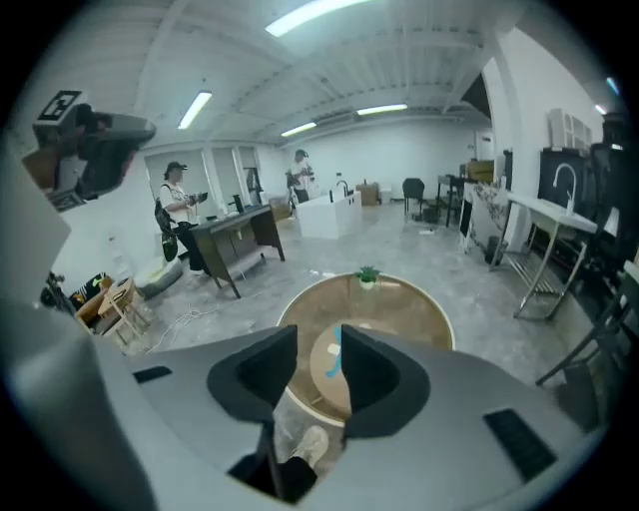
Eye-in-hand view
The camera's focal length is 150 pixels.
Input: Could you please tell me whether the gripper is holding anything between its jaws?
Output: No, there is nothing held between the jaws.
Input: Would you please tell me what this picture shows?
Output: A fisheye view past dark gripper jaws shows a round table in a large white-walled room with assorted furniture and people standing further back.
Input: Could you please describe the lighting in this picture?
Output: Bright, from overhead strip lights
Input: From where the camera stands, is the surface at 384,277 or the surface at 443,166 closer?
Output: surface at 384,277
